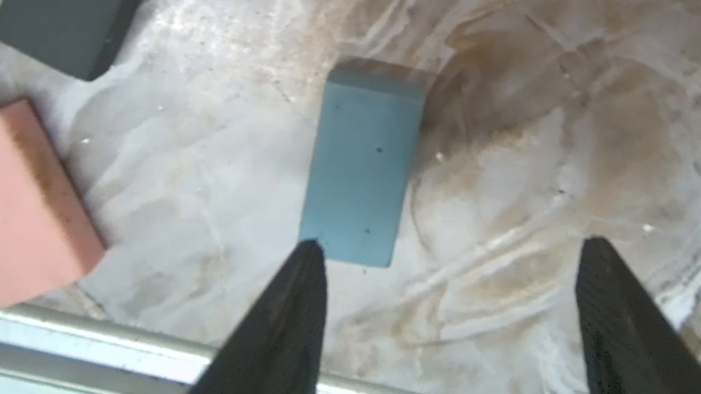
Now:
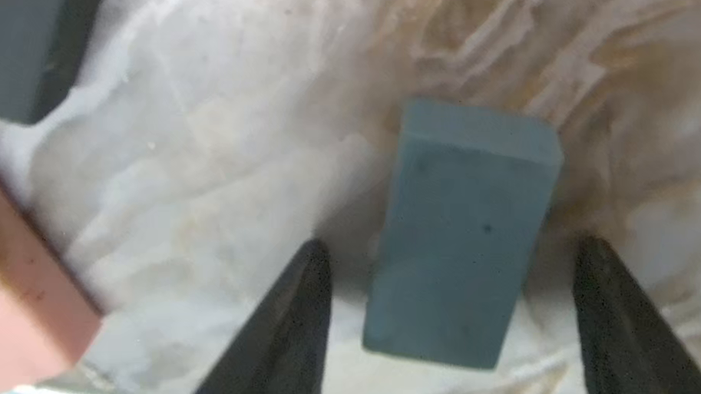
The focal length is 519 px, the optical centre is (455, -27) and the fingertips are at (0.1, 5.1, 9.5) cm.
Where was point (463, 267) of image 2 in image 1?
[365, 180]
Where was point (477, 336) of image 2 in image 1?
[375, 235]
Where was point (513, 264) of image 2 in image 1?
[397, 176]
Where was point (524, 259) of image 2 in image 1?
[404, 174]
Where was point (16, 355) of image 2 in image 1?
[46, 264]
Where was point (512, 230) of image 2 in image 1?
[395, 151]
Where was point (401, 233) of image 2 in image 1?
[324, 158]
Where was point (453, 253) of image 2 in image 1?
[358, 169]
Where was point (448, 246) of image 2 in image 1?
[355, 164]
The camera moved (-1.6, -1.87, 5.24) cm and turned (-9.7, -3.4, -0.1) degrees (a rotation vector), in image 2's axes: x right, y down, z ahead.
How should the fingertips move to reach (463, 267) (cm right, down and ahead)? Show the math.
Match in image 1: (365, 180)
Lens distortion: small
Without the rotation = (365, 180) rotated by (9.7, 3.4, 0.1) degrees = (400, 82)
Shift in y = 82 − 267 = -185 px
Pixels from centre = 82 − (-27) = 109 px
Depth = (focal length × move down − pixels from centre × move ahead) ÷ shift = (519 × (-1.87) − 109 × 5.24) ÷ (-185) = (-970.53 − 571.16) ÷ (-185) = -1541.69 ÷ (-185) = 8.3 cm
Right of the camera ≈ 0.1 cm
Down from the camera ≈ 4.4 cm
Offset = (right, down, depth) − fingertips = (0.1, 4.4, 8.3) − (0.1, 5.1, 9.5) = (0.0, -0.7, -1.2) cm
Between the fingers? maybe
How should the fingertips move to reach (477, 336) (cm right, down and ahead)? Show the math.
Match in image 1: (375, 235)
Lens distortion: small
Without the rotation = (375, 235) rotated by (9.7, 3.4, 0.1) degrees = (410, 131)
Shift in y = 131 − 336 = -205 px
Pixels from centre = 131 − (-27) = 158 px
Depth = (focal length × move down − pixels from centre × move ahead) ÷ shift = (519 × (-1.87) − 158 × 5.24) ÷ (-205) = (-970.53 − 827.92) ÷ (-205) = -1798.45 ÷ (-205) = 8.8 cm
Right of the camera ≈ 0.4 cm
Down from the camera ≈ 5.7 cm
Offset = (right, down, depth) − fingertips = (0.4, 5.7, 8.8) − (0.1, 5.1, 9.5) = (0.3, 0.6, -0.7) cm
Between the fingers? yes
